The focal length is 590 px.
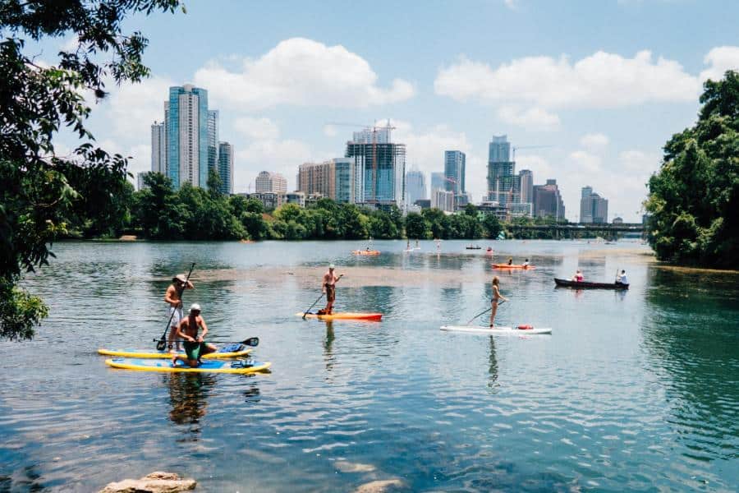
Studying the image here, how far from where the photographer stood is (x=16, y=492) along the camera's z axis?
1025cm

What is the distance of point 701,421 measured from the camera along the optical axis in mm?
14844

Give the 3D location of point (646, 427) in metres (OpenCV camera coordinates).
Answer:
(6.79, 4.44, 14.36)

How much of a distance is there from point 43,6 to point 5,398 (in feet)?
33.2

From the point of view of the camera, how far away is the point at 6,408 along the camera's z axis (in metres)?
14.4

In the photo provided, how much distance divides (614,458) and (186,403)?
10.4 m

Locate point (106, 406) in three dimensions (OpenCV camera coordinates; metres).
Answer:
(-6.67, 4.05, 14.84)

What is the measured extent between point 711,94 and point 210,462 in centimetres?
8709

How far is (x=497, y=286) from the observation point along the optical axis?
2816cm

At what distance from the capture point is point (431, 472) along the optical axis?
11.5 meters

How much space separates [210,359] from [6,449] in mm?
7757

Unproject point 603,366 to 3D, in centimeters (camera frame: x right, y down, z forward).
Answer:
(831, 425, 2083)

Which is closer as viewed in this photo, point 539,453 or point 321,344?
point 539,453

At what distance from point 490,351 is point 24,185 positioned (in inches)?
695

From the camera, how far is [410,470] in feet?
38.1

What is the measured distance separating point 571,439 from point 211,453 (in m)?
8.03

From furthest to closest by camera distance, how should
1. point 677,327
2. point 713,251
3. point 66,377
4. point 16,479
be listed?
point 713,251, point 677,327, point 66,377, point 16,479

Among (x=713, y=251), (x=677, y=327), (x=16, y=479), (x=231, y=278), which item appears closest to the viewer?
(x=16, y=479)

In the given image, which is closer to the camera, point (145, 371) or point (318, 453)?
point (318, 453)

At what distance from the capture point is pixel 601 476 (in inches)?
455

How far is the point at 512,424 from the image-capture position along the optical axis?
47.1 feet

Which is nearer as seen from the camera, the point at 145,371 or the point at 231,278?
the point at 145,371

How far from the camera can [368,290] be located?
45.1 metres
